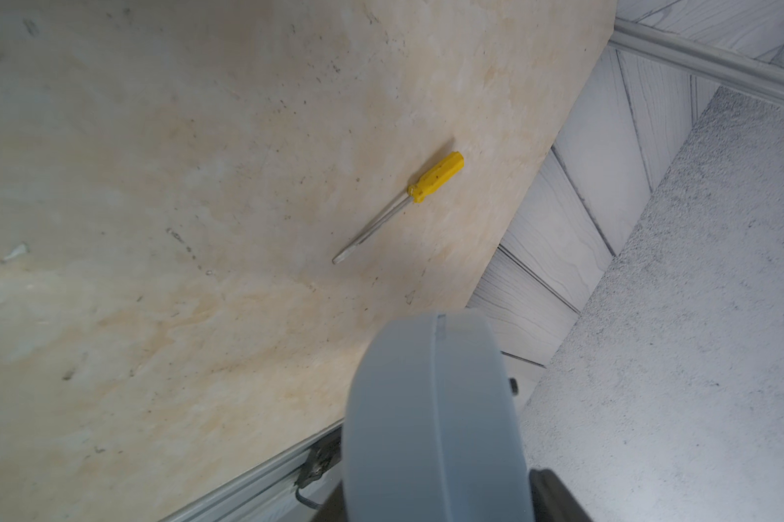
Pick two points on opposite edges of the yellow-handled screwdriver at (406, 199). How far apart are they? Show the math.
True span ≈ 13.9 cm
Endpoints: (348, 243), (462, 157)
Span in the image = √((462 - 348)² + (243 - 157)²) = 143 px
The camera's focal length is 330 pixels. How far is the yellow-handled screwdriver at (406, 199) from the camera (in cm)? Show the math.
Depth = focal length × true span / span in the image = 330 × 13.9 / 143 = 32.1 cm
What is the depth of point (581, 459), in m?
0.69
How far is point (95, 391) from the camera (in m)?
0.17
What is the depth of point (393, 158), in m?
0.27
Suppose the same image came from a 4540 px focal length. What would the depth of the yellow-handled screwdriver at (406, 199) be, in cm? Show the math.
Depth = focal length × true span / span in the image = 4540 × 13.9 / 143 = 441.3 cm
